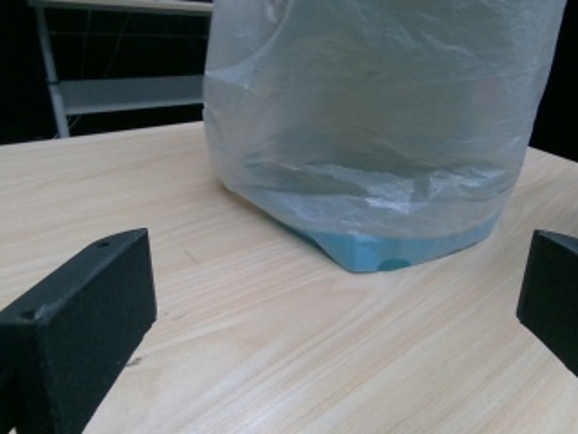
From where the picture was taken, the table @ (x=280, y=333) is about 222 millimeters away.
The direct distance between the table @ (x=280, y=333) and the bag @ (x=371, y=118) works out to 141 millimeters.
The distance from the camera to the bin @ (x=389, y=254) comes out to 275 millimeters.
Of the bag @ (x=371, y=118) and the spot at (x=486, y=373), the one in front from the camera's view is the spot at (x=486, y=373).
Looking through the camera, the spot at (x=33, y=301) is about 62 millimeters away.
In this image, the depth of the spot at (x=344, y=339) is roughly 222 millimeters.
